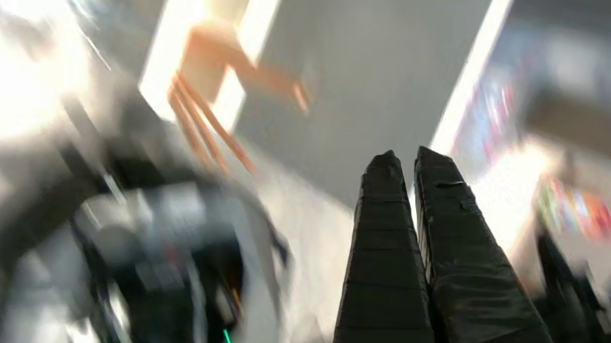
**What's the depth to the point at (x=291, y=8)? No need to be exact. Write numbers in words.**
nineteen inches

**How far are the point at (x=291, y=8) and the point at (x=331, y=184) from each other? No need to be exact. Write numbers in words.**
seven inches

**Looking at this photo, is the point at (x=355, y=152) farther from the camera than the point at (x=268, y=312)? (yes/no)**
no

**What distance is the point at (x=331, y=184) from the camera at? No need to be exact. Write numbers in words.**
seventeen inches

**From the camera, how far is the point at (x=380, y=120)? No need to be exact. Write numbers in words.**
sixteen inches

